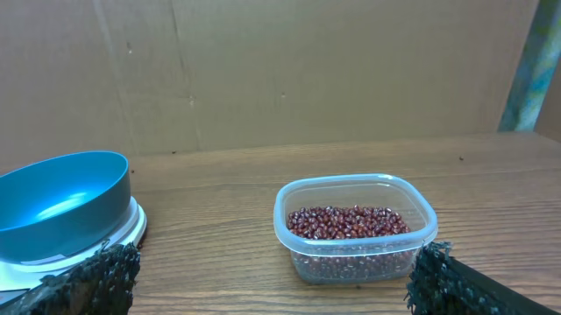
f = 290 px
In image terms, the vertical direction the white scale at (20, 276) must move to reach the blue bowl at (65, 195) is up.
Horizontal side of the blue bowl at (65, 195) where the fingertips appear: right
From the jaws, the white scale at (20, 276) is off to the left as seen in the photo.
